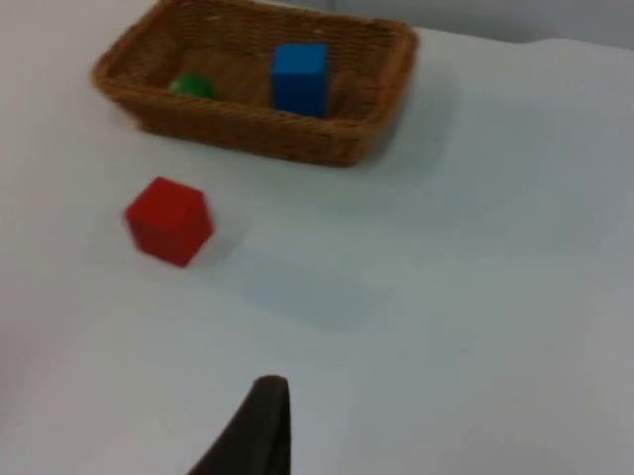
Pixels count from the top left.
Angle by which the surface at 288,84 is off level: 87 deg
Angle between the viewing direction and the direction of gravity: 42 deg
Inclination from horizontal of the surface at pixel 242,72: 1 deg
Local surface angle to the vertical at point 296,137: 21 deg
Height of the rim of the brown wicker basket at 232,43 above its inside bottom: 5 cm
